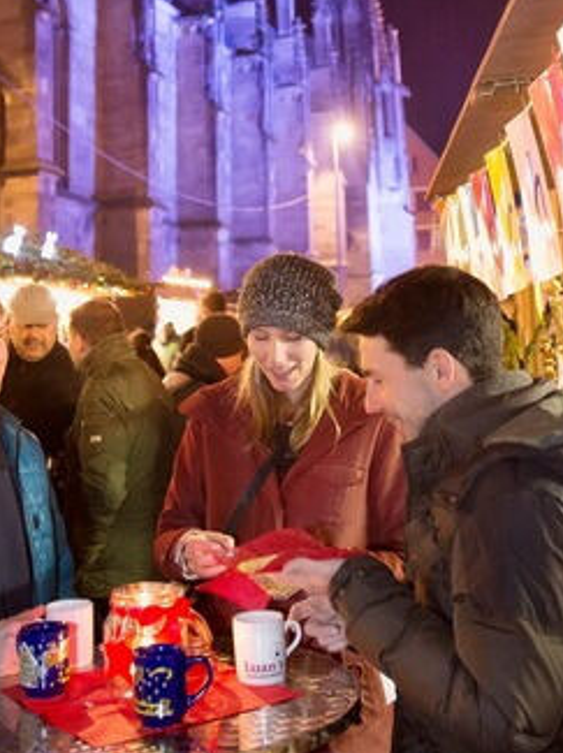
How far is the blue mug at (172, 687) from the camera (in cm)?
202.1
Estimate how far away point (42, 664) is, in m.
2.18
